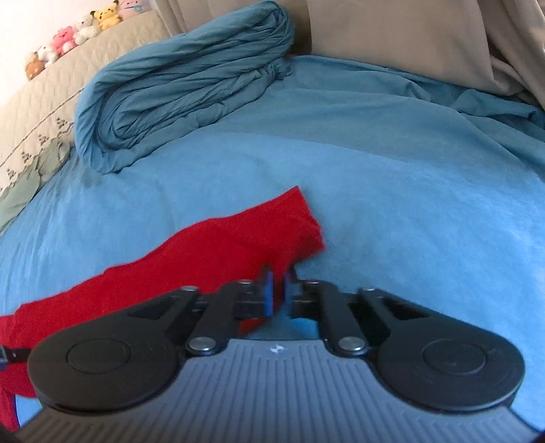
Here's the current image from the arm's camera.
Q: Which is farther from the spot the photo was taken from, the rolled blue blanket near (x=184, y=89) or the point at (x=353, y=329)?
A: The rolled blue blanket near (x=184, y=89)
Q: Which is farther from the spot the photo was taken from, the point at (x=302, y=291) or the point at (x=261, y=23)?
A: The point at (x=261, y=23)
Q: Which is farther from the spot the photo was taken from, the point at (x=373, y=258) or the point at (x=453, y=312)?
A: The point at (x=373, y=258)
